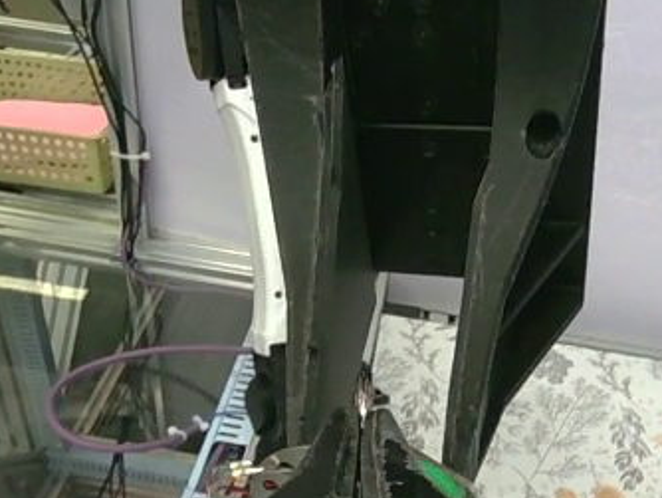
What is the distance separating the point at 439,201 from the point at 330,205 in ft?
0.14

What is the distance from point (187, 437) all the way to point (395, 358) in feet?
0.75

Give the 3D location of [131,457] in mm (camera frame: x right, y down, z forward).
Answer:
(-171, 179, 660)

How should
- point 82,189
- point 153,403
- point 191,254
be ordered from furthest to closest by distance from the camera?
point 82,189
point 191,254
point 153,403

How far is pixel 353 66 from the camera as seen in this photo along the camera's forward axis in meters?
0.20

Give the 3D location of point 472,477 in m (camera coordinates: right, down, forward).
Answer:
(0.031, 0.050, 0.166)

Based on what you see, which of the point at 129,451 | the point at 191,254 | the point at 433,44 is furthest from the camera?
the point at 191,254

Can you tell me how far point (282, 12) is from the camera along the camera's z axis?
0.18 m

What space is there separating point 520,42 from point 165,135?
0.72 metres

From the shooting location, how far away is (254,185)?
21.67 inches

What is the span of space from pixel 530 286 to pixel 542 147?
1.34 inches

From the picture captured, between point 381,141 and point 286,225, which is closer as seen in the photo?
point 286,225

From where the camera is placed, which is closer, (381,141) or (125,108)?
(381,141)

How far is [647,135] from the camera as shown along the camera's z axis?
758mm

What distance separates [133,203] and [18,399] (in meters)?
0.26

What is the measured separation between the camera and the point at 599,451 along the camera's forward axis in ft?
2.30

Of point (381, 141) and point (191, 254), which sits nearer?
point (381, 141)

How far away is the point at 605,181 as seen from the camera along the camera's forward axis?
0.79m

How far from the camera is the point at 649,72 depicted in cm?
72.6

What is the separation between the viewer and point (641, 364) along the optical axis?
0.81m

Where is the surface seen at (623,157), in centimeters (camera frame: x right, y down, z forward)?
(29.3, -9.1, 77.5)

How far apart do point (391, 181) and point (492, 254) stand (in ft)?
0.17

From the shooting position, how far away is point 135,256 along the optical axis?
0.90 m
